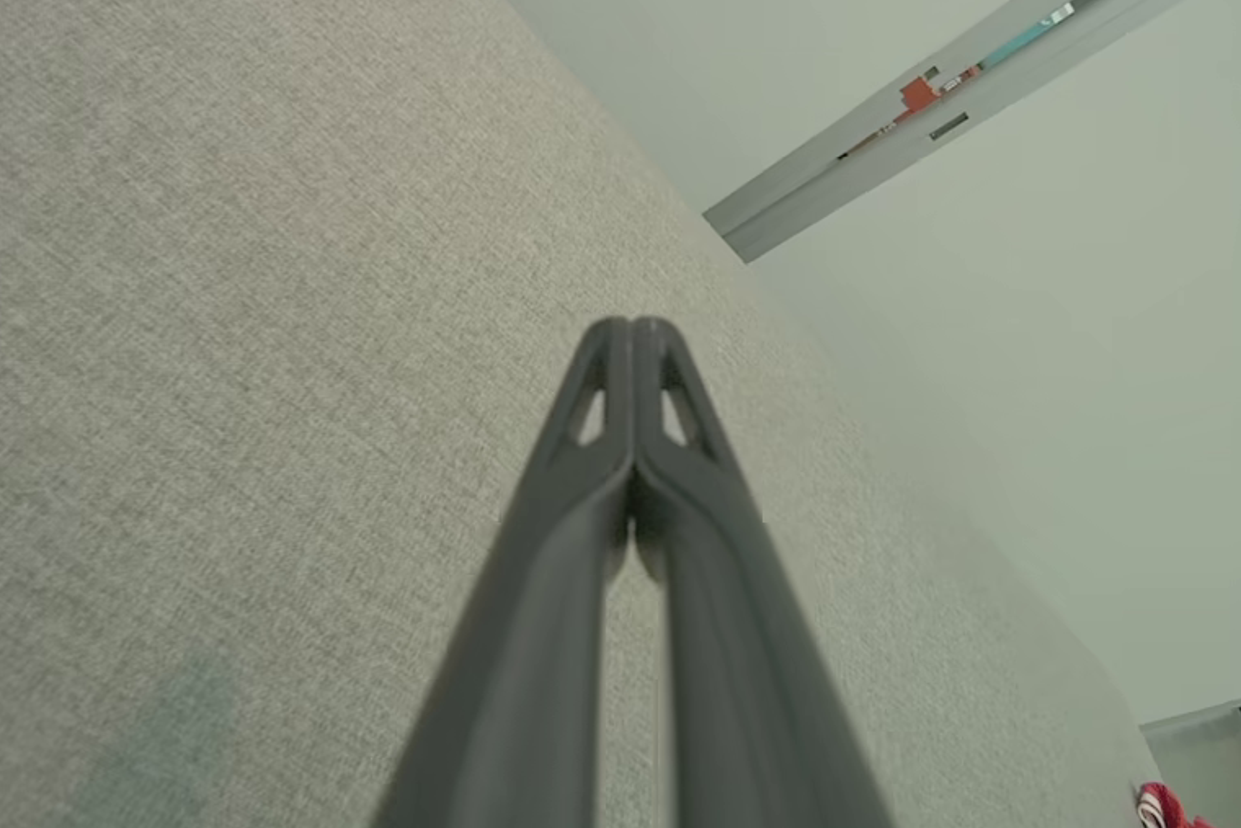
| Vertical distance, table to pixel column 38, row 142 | 0.0 centimetres |
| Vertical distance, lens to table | 16.8 centimetres |
